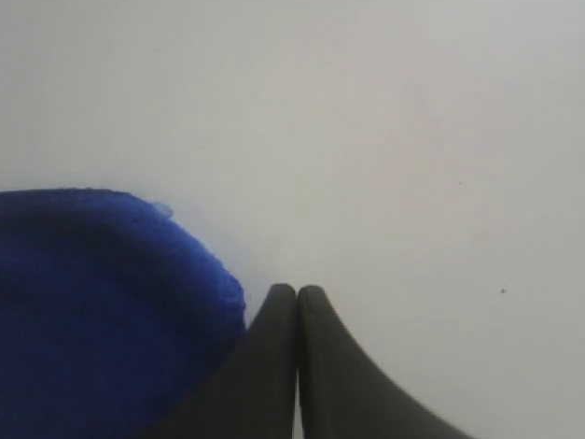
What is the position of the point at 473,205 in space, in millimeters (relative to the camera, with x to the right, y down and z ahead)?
(56, -4, 142)

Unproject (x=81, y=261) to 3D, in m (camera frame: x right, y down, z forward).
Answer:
(-0.067, 0.013, 0.147)

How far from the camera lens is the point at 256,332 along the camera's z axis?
0.299ft

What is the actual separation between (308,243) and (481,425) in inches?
2.99

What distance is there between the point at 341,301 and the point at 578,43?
106 millimetres

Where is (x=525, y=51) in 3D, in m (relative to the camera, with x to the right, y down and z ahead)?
(0.071, -0.051, 0.139)

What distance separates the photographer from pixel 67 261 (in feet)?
0.485

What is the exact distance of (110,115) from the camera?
0.158 metres

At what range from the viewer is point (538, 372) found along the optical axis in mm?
141

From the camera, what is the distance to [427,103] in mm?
143

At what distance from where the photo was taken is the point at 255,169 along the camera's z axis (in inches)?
5.95

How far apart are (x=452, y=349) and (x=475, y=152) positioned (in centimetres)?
6.1

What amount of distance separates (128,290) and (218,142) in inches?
2.17

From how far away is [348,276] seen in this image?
148mm

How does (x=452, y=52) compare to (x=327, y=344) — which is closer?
(x=327, y=344)

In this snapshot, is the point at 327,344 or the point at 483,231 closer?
the point at 327,344

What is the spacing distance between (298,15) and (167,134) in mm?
59

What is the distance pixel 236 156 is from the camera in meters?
0.152

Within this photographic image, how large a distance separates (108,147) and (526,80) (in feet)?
0.448

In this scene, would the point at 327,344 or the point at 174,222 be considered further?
the point at 174,222

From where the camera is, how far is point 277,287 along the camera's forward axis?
4.51 inches
